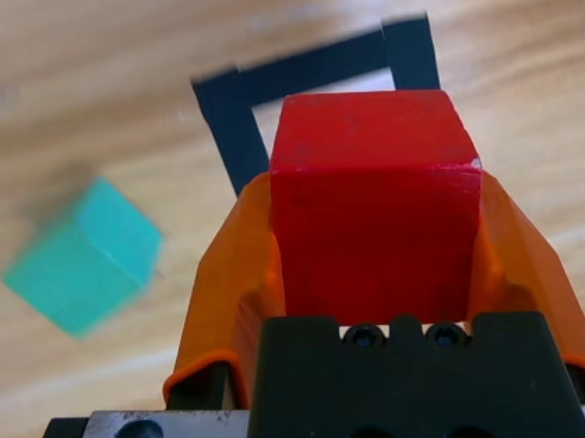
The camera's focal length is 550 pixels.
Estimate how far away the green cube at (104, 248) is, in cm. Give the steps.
Real size ≈ 5.5 cm
Edge pixels: (41, 311), (140, 213)
Size in pixels = √((140 - 41)² + (311 - 213)²) = 139 px
Distance from the camera = focal length · real size / size in pixels = 550 · 5.5 / 139 = 21.8 cm
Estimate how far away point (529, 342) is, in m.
0.071
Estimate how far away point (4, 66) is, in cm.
21.7
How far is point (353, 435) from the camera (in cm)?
6.2
